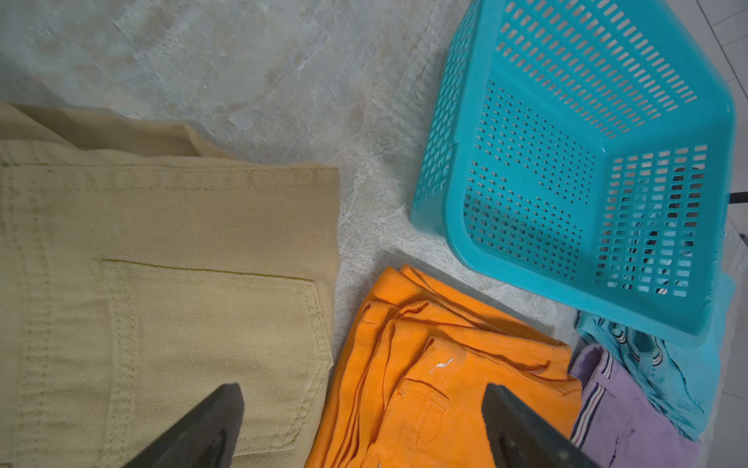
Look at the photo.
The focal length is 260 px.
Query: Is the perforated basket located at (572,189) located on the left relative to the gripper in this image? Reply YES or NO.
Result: NO
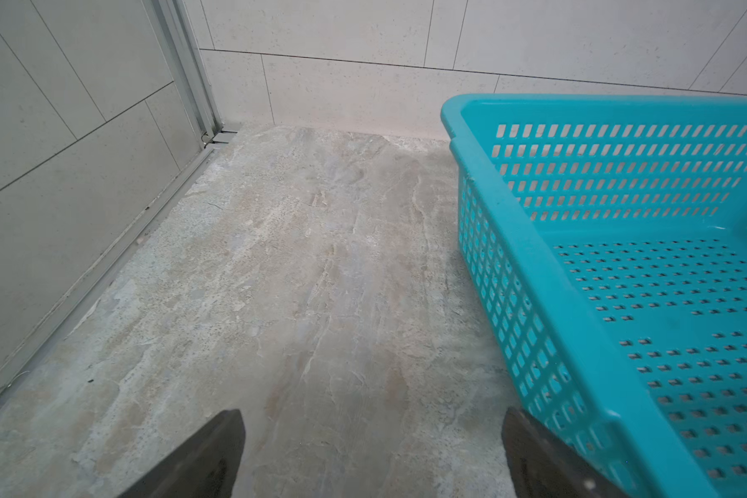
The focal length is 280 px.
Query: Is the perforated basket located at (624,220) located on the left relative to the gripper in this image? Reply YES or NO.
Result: NO
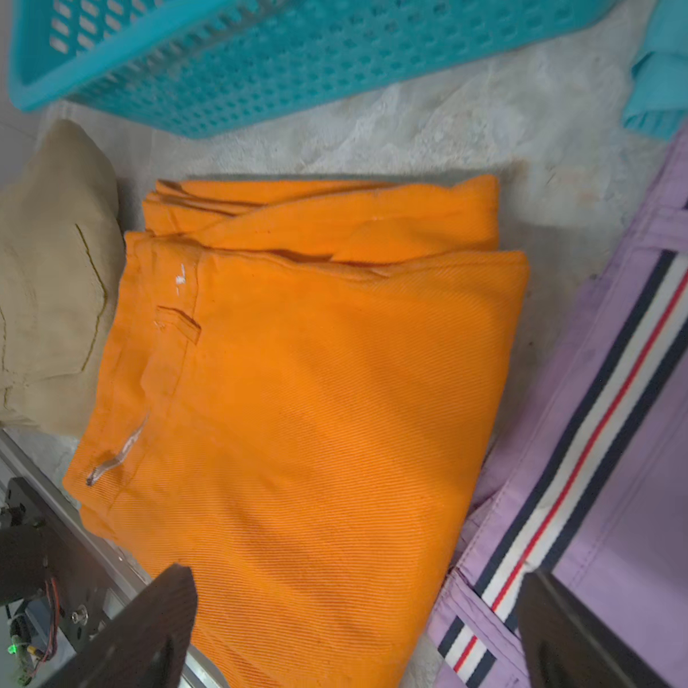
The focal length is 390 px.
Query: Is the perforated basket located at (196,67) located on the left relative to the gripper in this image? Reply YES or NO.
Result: YES
